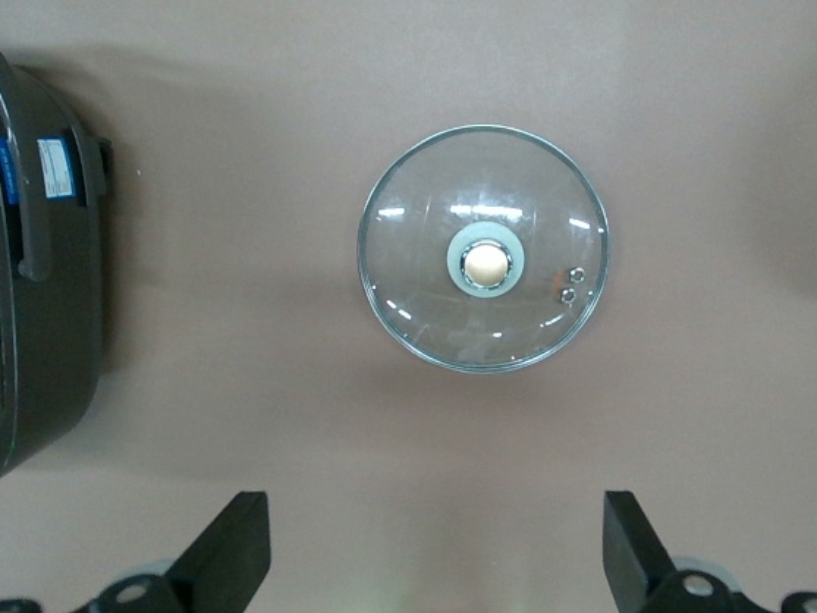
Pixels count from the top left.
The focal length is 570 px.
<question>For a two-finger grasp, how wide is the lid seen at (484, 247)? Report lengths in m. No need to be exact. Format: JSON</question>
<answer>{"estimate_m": 0.24}</answer>
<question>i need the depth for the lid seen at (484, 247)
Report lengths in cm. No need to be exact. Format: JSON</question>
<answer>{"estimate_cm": 49}</answer>
